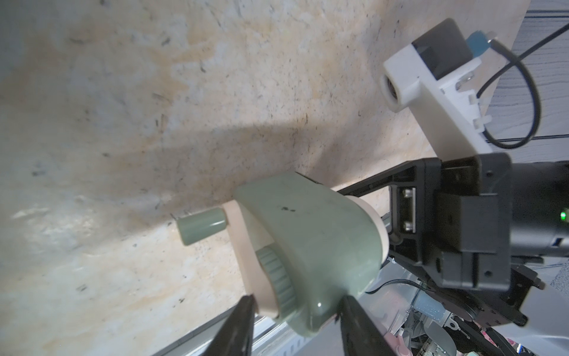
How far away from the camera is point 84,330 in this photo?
10.6 cm

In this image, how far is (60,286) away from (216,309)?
0.311 feet

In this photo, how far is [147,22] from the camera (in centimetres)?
8.0

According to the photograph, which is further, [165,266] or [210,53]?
[165,266]

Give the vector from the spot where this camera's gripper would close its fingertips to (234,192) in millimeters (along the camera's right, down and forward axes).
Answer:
(-32, -45, 26)

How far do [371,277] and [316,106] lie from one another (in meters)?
0.110

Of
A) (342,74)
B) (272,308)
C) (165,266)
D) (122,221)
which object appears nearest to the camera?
(272,308)

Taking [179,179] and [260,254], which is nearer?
[260,254]

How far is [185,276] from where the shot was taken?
0.131 metres

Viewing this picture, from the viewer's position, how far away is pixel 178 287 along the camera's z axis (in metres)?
0.131

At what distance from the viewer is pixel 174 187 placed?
107 millimetres

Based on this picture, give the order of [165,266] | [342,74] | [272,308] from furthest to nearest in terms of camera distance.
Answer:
[342,74] > [165,266] > [272,308]

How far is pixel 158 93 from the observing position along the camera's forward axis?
0.090m

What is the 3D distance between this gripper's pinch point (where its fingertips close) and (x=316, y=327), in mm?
21

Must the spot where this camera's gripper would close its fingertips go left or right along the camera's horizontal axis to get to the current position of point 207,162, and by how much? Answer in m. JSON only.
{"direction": "left", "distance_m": 0.046}

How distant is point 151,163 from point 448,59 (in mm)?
179

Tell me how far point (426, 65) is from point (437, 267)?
0.115 meters

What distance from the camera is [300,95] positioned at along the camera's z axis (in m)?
0.135

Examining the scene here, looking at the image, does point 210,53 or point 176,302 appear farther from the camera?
point 176,302

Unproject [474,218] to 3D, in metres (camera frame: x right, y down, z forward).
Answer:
(0.085, 0.015, 0.090)

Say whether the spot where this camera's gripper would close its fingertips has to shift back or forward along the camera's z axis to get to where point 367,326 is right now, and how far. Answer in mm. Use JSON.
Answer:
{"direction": "back", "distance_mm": 25}

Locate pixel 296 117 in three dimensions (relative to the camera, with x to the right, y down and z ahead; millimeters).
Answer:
(6, -43, 139)

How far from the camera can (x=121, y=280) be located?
108mm

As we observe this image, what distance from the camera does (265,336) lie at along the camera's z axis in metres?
0.212

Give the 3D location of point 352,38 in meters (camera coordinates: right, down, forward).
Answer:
(0.047, -0.099, 0.145)

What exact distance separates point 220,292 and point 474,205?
0.546 feet

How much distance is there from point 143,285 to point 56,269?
3.9cm
